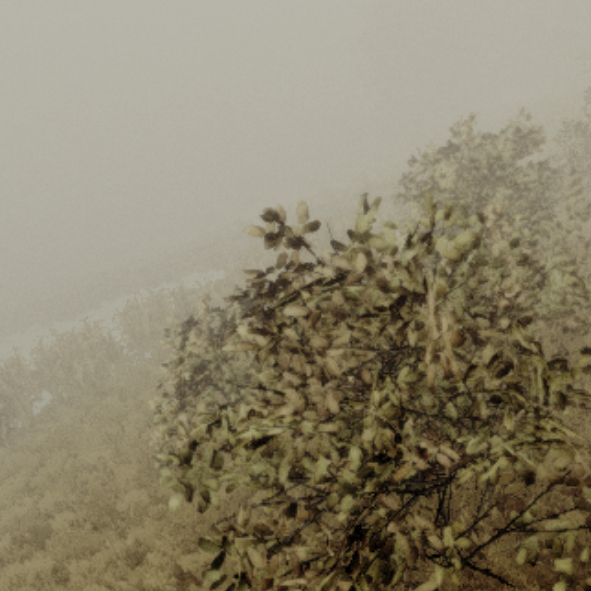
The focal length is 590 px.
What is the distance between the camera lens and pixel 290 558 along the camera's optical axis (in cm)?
589

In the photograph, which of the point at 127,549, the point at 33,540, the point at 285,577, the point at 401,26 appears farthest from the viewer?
the point at 401,26

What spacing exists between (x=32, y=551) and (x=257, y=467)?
22.3ft

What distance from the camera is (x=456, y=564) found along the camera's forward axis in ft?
14.1

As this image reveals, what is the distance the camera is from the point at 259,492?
801 centimetres

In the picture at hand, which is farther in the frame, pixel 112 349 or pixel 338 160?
pixel 338 160

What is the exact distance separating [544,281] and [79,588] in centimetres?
685

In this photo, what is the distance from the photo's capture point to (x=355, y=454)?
381 cm

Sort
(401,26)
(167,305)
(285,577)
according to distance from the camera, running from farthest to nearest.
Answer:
(401,26), (167,305), (285,577)

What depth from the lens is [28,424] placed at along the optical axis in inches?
611

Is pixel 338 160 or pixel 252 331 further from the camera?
pixel 338 160

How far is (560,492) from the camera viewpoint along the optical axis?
6.00 m

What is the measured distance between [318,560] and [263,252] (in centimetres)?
1706

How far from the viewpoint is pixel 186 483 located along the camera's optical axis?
4936 mm

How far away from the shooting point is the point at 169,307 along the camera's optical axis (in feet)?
68.1

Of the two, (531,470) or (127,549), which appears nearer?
(531,470)

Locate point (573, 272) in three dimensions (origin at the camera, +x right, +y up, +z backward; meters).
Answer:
(3.26, 0.27, -6.51)

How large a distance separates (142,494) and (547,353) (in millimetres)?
6455
